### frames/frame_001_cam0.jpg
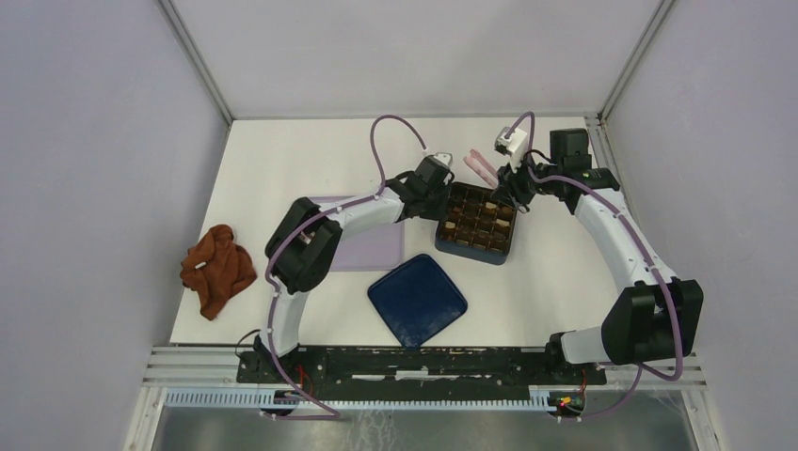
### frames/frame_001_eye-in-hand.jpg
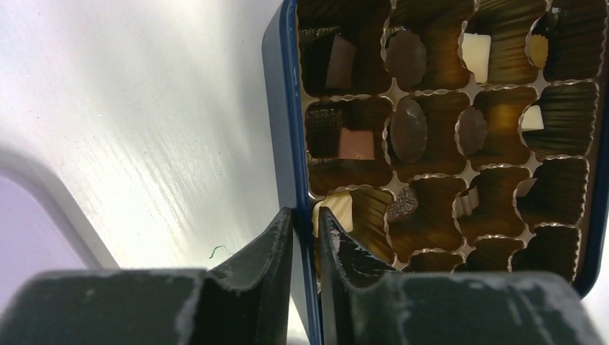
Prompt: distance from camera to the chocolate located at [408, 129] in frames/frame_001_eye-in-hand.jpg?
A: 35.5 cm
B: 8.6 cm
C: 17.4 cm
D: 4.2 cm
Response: C

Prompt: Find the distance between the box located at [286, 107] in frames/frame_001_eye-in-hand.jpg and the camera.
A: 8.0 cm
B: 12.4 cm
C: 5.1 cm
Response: B

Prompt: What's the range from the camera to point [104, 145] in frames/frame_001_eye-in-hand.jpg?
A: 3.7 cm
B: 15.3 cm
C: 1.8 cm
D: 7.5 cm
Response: B

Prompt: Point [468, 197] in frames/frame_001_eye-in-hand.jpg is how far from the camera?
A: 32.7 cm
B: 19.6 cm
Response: B

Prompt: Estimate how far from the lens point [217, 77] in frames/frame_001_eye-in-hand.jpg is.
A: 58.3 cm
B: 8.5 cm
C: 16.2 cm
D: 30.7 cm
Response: C

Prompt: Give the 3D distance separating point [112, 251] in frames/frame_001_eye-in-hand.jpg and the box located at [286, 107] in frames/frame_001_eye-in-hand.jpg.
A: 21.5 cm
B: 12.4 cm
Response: B

